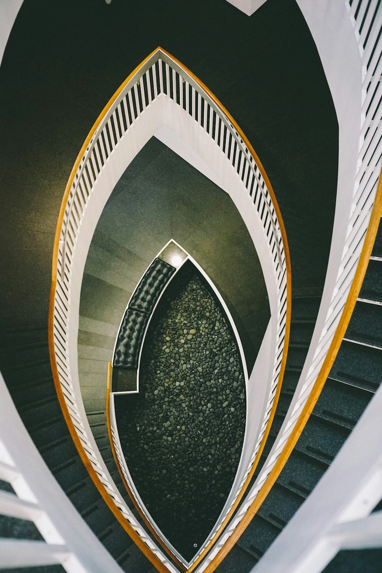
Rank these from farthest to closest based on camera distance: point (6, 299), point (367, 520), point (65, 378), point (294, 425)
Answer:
point (6, 299) > point (65, 378) > point (294, 425) > point (367, 520)

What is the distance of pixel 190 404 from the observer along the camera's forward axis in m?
6.24

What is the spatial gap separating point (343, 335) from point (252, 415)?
3283 millimetres

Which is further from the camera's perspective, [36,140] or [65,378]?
[36,140]

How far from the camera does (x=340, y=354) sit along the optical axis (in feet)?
10.7

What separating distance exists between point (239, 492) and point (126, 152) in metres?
5.20

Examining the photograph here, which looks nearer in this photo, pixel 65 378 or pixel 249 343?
pixel 65 378

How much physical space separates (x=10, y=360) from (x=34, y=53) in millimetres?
5590

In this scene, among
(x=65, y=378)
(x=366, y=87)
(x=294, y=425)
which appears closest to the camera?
(x=294, y=425)

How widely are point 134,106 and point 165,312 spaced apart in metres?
3.55

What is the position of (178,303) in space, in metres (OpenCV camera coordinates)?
(-0.24, 0.31, 6.68)

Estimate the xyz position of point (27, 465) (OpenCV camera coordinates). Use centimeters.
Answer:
(-120, 131, 262)

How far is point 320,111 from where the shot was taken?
609cm

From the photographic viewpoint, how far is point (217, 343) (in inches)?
253

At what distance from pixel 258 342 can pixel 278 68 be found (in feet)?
16.0

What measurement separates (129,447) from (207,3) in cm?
833

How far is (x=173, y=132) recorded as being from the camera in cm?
658

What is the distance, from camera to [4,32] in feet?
20.8

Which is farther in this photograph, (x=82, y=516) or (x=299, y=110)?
(x=299, y=110)

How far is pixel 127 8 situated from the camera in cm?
696

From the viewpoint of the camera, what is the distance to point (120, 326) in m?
6.26

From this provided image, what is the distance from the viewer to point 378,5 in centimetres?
373

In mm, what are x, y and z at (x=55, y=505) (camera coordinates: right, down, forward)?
(-975, 1577, 2571)
